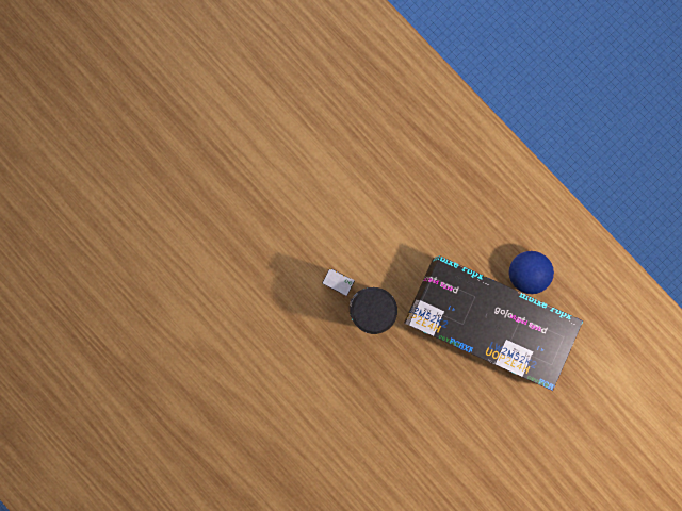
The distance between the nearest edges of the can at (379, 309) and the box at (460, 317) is 2.5 centimetres.
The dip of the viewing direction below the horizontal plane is 87 degrees.
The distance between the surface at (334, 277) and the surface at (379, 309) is 8.7 centimetres.
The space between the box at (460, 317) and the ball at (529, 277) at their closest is 0.5 centimetres.
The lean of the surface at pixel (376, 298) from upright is 90 degrees.
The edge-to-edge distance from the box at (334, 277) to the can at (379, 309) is 0.9 centimetres.
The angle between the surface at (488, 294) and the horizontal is 0 degrees.
